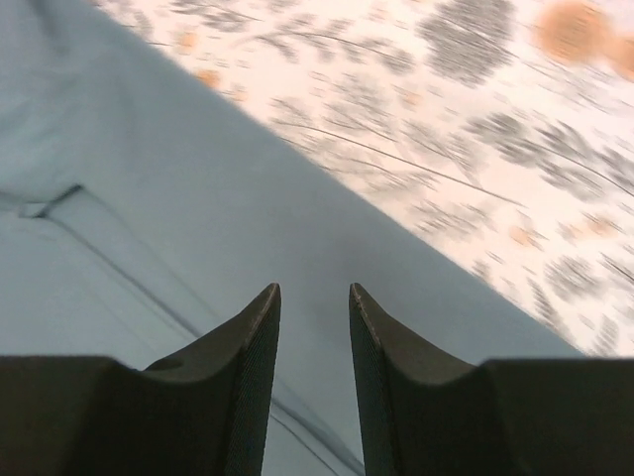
is the camera less than 10 centimetres away from the point at (480, 179)
No

Is the point at (526, 250) nearer to the camera than the point at (127, 402), or the other way round?
The point at (127, 402)

how far between the point at (366, 178) and the point at (480, 179)
A rough figure will do. Spell it out.
Seven centimetres

Distance of the point at (56, 187) from the lens? A rough figure will do. Spell it out.
Twenty-nine centimetres

